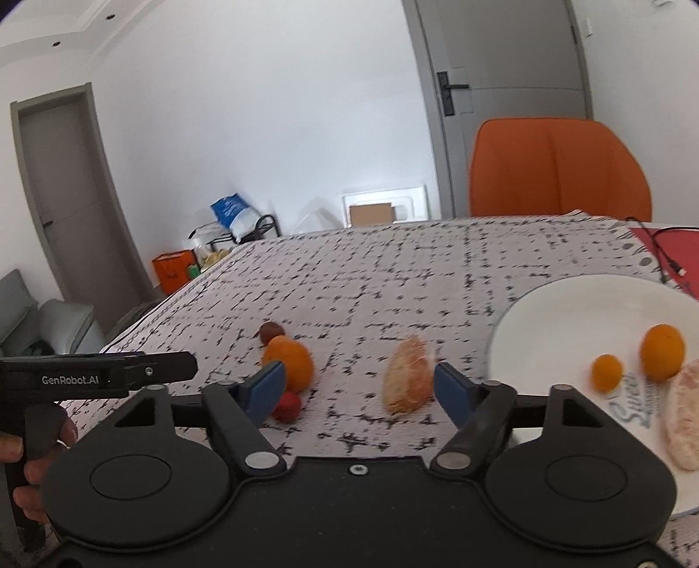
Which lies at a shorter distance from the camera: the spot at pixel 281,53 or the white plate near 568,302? Going with the white plate near 568,302.
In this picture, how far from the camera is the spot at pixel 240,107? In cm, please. Its depth is about 166.4cm.
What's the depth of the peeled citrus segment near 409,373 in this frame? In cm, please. That's 20.7cm.
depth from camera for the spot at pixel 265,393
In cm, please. It's about 11.0cm away.
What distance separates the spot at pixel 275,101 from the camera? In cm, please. Looks like 160.3cm.
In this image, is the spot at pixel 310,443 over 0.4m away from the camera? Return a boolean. False
